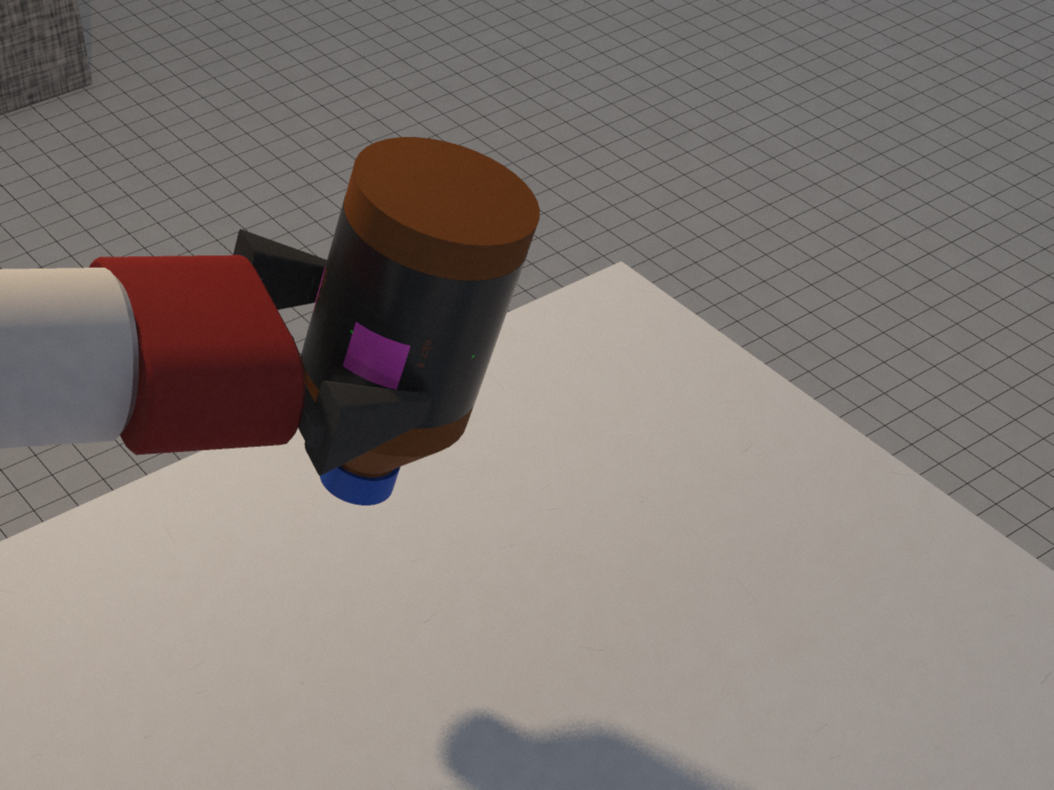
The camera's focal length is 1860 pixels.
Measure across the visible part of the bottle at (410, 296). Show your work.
Physical size ~ 14.7 cm
Endpoints: (343, 500), (461, 146)
Size in pixels = sqrt((461 - 343)**2 + (500 - 146)**2) = 373 px
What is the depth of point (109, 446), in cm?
233.4
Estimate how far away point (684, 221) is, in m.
2.72
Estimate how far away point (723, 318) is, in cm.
253.4
